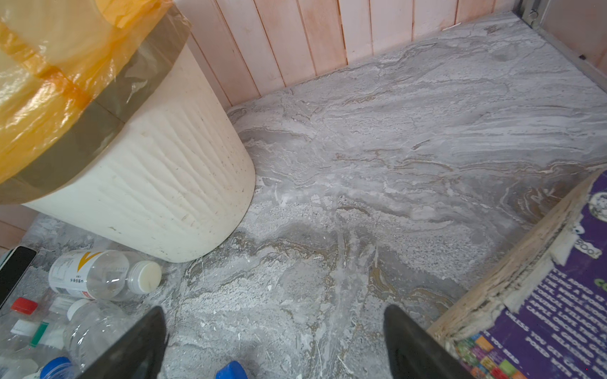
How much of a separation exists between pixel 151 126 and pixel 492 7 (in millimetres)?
566

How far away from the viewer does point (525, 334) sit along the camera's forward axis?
0.190 meters

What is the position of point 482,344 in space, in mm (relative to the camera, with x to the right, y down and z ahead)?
(125, 103, 191)

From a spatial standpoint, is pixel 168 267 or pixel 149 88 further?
pixel 168 267

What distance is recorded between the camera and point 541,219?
24.9 cm

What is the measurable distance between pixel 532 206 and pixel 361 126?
0.204m

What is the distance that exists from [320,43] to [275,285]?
42.7cm

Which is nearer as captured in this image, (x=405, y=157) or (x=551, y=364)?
(x=551, y=364)

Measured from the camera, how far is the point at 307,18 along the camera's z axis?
43.8 cm

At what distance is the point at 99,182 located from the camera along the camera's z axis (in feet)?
0.608

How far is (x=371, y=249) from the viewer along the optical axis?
27.6 cm

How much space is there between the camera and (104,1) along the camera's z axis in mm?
147

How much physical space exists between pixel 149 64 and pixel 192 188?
12.4cm

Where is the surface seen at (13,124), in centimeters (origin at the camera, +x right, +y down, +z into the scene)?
(-18.6, -3.9, 12.8)

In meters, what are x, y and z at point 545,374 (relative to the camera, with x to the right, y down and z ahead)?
(0.153, 0.110, 0.178)

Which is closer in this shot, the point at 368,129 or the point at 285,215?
the point at 285,215

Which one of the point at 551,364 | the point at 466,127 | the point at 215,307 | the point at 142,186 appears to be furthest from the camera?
the point at 466,127

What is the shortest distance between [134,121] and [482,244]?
0.331 m

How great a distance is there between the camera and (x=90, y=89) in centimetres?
14.7

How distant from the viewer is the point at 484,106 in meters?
0.329

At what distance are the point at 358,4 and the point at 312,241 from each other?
0.396m

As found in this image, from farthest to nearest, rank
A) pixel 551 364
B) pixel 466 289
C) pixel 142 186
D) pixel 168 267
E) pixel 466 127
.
pixel 168 267 → pixel 466 127 → pixel 466 289 → pixel 142 186 → pixel 551 364

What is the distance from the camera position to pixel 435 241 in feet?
0.861
